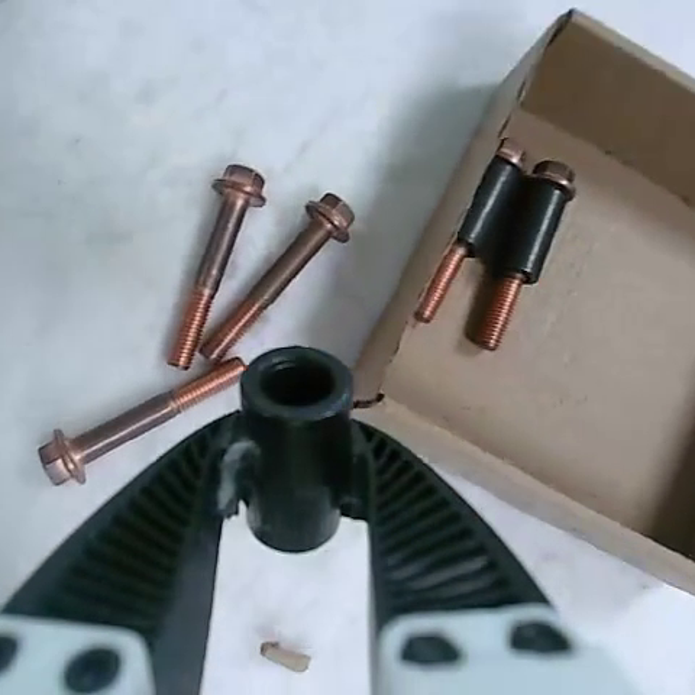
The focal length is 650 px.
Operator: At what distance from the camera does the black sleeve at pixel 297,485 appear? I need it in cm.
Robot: 11.9cm.
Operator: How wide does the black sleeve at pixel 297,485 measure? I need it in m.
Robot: 0.023m.
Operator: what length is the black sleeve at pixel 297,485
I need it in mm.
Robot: 41mm.
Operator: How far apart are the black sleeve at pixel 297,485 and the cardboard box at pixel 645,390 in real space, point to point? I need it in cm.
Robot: 20.3cm.
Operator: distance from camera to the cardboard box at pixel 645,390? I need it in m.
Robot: 0.266m.
